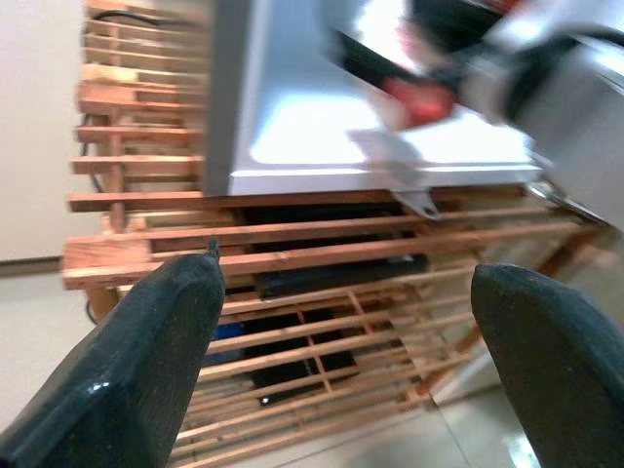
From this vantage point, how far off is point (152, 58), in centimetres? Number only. 47.2
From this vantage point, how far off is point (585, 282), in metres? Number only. 0.556
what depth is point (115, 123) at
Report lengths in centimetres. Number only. 36.8
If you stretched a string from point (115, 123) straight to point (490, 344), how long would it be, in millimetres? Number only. 380
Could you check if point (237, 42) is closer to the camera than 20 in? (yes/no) yes
